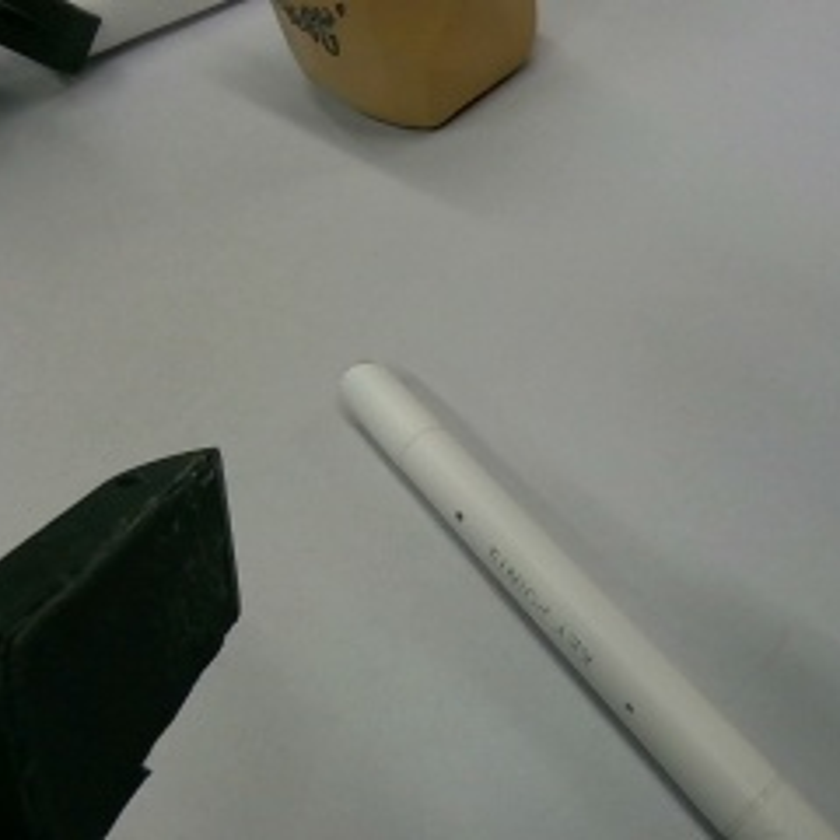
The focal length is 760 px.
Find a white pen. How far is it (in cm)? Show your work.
Pixel: (561, 614)
Edge pixels: (551, 642), (604, 592)
Size in the image = √((604 - 551)² + (642 - 592)²) = 73 px
Actual size ≈ 1.3 cm
Distance from the camera = focal length · actual size / size in the image = 760 · 1.3 / 73 = 13.5 cm
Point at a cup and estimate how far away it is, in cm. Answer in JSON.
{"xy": [407, 54], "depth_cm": 21.0}
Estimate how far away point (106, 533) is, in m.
0.069
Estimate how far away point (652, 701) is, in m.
0.124
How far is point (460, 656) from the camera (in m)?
0.143
